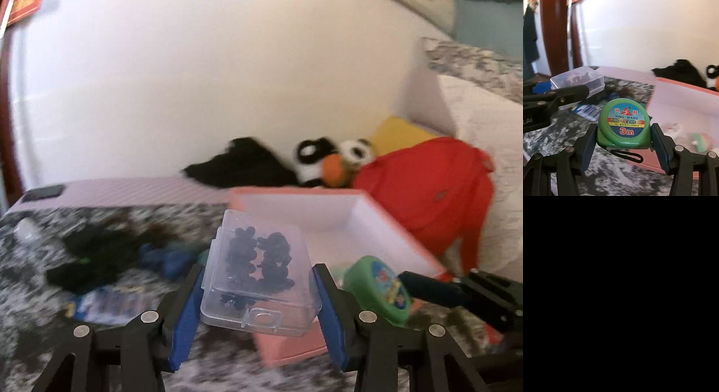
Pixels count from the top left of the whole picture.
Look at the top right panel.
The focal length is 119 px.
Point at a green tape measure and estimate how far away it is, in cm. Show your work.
Pixel: (624, 123)
Edges: (598, 122), (650, 124)
Span in the image = √((650 − 598)² + (124 − 122)²) = 52 px
Physical span ≈ 4.7 cm
Distance = focal length × physical span ÷ span in the image = 119 × 4.7 ÷ 52 = 10.8 cm
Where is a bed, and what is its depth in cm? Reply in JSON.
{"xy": [608, 177], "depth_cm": 26.5}
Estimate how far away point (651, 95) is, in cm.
58.0
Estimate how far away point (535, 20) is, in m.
1.286
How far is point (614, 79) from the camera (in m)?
0.728
